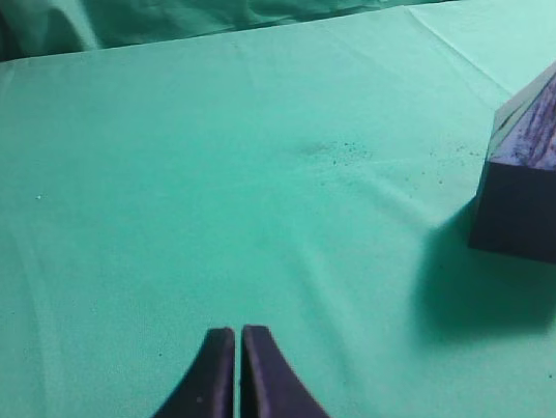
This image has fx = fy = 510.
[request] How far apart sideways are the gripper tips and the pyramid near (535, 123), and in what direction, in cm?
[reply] Right by 17.2 cm
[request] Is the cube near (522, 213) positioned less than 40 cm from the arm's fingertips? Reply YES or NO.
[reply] YES
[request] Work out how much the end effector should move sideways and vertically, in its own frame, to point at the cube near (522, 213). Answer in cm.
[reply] Right by 16.5 cm and down by 2.3 cm
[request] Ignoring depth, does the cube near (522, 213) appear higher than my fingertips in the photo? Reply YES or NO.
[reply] YES
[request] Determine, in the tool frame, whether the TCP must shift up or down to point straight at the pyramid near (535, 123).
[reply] Up
